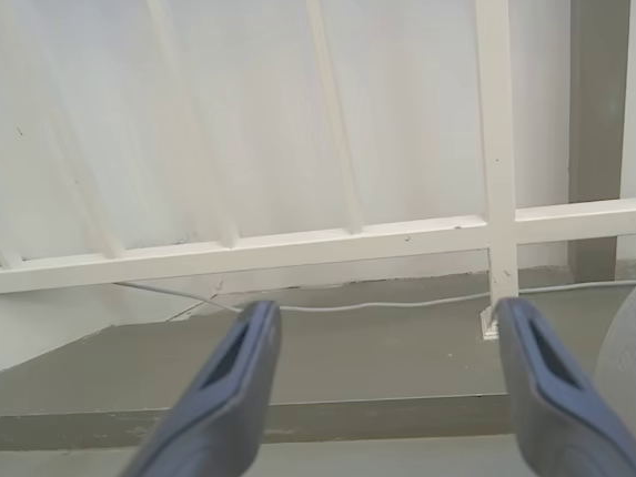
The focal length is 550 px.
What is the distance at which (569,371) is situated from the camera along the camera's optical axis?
81 mm

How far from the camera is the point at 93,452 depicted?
34.01 inches

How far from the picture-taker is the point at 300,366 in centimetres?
83.3

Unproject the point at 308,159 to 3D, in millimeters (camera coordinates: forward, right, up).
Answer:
(1019, -15, 146)

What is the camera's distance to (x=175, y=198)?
1106 millimetres

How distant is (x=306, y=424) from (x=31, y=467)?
45.4 centimetres

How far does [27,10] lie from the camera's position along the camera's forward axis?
761 millimetres

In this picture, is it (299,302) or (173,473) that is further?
(299,302)

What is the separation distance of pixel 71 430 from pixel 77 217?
37.0cm

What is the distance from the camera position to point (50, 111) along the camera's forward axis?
79.8 centimetres

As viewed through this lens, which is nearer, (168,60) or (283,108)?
(168,60)

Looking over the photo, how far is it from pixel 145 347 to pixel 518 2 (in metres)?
0.853

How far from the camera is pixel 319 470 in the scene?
728 mm

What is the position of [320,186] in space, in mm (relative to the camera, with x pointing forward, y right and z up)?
(1037, 7, 97)

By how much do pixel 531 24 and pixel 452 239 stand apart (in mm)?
391

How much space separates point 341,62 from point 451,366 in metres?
0.534

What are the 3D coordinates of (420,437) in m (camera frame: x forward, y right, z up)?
(0.737, 0.144, -0.280)

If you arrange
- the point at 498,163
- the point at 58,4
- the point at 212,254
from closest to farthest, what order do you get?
the point at 498,163
the point at 212,254
the point at 58,4

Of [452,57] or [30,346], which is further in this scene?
[30,346]

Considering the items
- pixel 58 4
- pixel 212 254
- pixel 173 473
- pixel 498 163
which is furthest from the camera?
pixel 58 4

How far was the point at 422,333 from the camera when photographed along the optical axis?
0.847 metres

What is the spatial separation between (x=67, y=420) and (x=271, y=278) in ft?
1.466

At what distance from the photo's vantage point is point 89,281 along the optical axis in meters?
0.905
